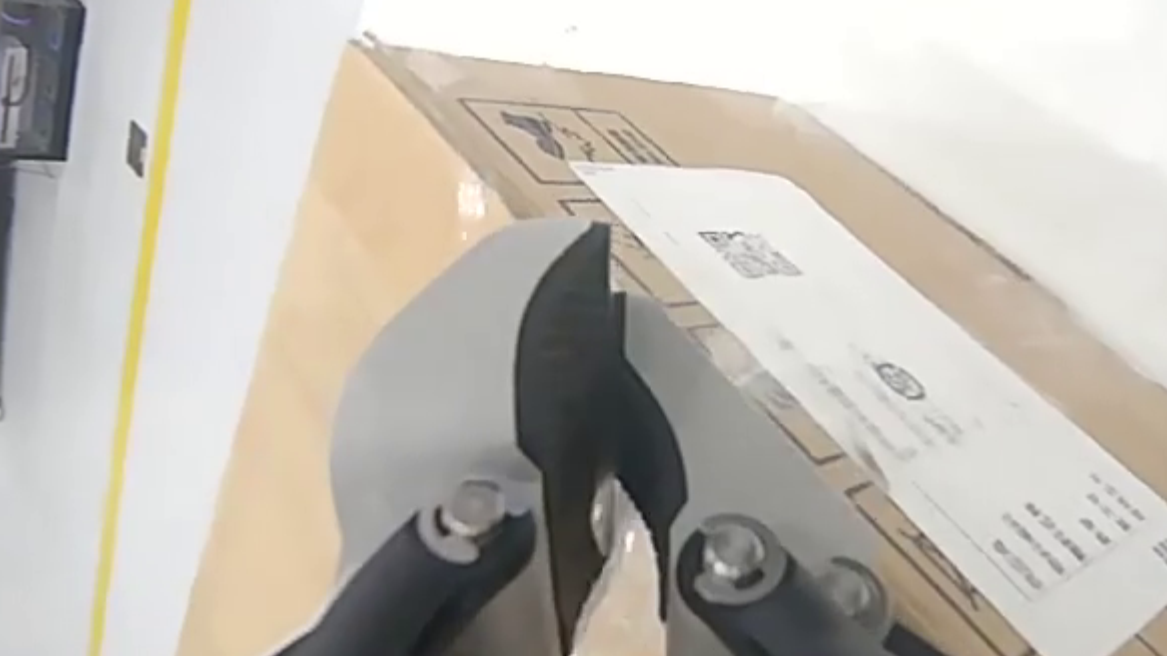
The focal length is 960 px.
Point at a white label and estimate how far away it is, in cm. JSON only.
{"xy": [1019, 497], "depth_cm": 16.8}
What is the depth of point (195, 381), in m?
2.149
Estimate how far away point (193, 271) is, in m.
2.108
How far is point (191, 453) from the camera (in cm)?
219.3
